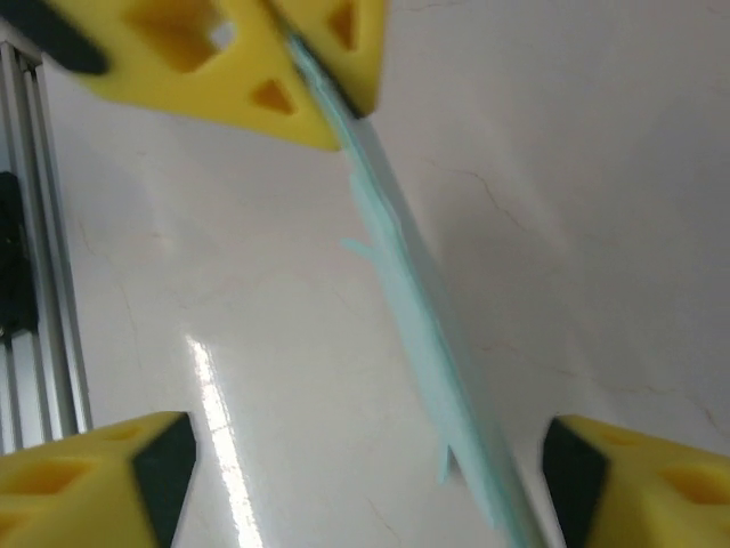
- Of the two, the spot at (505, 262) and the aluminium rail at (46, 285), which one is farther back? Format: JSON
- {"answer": "aluminium rail at (46, 285)"}
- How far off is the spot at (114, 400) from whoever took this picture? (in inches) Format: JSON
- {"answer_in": 15.9}
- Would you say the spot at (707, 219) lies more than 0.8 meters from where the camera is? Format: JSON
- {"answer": false}
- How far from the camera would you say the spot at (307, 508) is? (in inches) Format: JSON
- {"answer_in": 13.7}
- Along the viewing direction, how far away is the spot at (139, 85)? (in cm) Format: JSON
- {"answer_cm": 6.2}
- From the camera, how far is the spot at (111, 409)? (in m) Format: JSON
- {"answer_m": 0.403}
